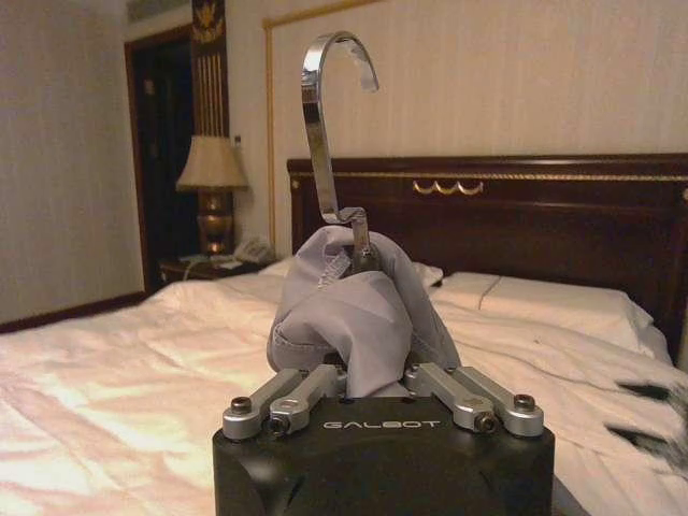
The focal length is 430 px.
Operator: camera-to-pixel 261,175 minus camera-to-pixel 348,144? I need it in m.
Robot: 0.40 meters.
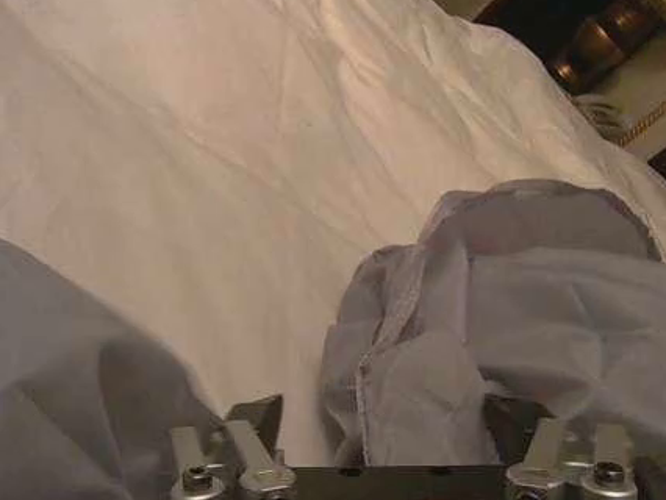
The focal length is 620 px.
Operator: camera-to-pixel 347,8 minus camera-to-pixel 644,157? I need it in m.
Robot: -1.48 meters.
